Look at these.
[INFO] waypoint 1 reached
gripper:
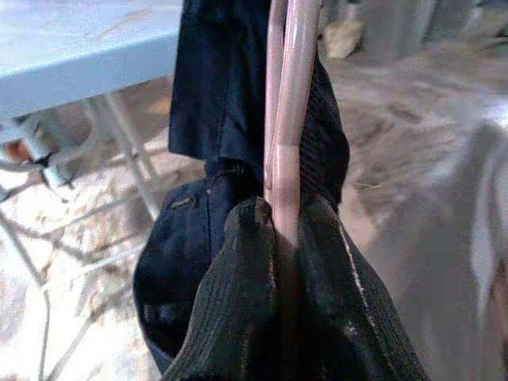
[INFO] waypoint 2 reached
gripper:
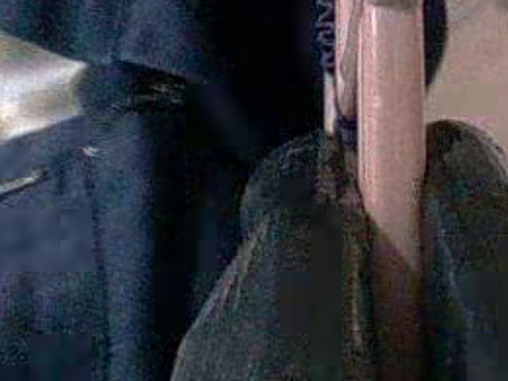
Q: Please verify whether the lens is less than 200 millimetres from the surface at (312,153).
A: yes
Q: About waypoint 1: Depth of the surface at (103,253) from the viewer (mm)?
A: around 1057 millimetres
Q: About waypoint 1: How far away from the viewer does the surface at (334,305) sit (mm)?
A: around 57 millimetres
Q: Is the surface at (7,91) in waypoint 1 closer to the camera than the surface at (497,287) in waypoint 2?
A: no
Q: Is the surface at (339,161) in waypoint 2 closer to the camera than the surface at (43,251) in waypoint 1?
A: yes
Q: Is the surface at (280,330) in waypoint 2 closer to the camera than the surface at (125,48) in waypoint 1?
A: yes
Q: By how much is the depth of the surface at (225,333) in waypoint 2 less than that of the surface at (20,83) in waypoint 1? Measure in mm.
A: 223 millimetres
